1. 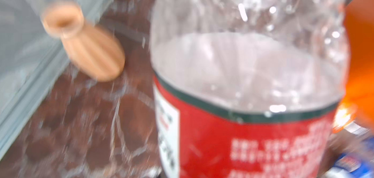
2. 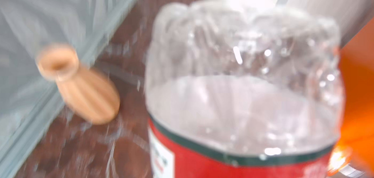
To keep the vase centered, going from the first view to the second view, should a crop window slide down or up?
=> Down.
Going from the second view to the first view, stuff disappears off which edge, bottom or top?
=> Top.
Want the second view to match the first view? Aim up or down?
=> Down.
